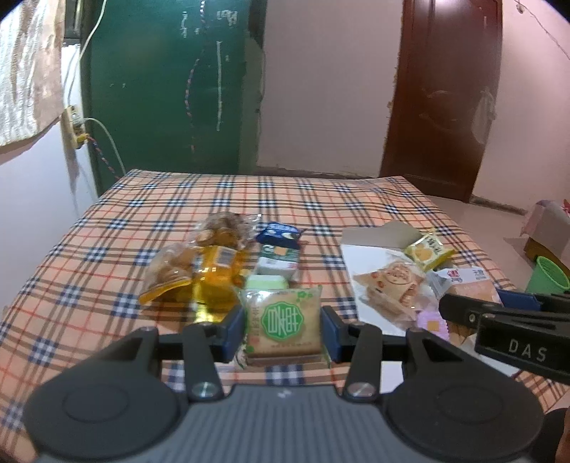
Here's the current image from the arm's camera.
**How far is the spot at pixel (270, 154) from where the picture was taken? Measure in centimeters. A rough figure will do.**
The camera is 163 centimeters from the spot at pixel (270, 154).

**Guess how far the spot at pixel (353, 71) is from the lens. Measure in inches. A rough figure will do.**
52 inches.

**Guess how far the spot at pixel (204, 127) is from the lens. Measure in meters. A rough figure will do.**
Looks like 0.76 meters.

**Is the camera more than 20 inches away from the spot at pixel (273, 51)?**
Yes

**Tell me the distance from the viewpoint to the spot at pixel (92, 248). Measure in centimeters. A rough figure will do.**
The camera is 37 centimeters from the spot at pixel (92, 248).

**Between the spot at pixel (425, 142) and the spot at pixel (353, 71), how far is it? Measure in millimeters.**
I get 715 millimeters.

